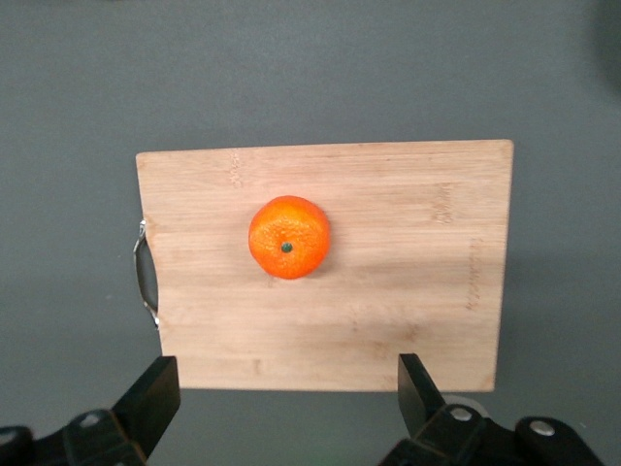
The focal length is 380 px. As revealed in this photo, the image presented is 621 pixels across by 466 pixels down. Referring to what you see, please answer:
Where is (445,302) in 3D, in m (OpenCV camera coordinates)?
(0.123, 0.061, 0.349)

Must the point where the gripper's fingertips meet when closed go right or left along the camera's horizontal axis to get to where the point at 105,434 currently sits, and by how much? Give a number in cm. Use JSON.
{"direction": "left", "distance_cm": 4.6}

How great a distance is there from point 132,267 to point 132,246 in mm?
22

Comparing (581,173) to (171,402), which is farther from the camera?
(581,173)

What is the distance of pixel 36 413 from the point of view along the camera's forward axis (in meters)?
0.421

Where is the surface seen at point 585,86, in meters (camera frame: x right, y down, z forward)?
(0.229, -0.126, 0.313)

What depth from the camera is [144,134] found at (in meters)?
0.347

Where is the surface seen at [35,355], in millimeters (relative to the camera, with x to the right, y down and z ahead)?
(-302, 129, 405)

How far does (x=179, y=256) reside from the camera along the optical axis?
1.171 feet

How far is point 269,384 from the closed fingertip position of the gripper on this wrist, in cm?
23.6

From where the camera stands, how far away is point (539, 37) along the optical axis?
30.8 centimetres

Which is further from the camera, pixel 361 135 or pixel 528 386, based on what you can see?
pixel 528 386

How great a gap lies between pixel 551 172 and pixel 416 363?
0.277 metres

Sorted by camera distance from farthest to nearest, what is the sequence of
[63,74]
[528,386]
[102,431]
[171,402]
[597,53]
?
[528,386] → [63,74] → [597,53] → [171,402] → [102,431]

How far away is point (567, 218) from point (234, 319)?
1.059ft

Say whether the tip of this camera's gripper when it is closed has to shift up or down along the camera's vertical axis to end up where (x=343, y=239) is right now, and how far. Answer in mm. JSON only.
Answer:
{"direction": "up", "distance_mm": 60}

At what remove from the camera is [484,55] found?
313 millimetres

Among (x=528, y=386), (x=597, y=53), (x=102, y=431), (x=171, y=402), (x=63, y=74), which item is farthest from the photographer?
(x=528, y=386)

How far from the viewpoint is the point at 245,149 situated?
0.331 m

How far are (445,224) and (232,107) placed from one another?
217mm

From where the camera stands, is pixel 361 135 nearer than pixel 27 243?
Yes

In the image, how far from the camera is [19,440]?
0.322ft

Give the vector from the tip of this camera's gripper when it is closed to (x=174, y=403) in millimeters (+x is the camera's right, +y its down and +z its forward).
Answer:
(-45, 4, -15)

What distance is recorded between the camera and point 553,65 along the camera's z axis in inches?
12.27

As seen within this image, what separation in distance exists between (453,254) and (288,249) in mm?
153

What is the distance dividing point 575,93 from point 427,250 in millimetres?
181

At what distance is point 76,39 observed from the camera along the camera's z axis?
33.3 cm
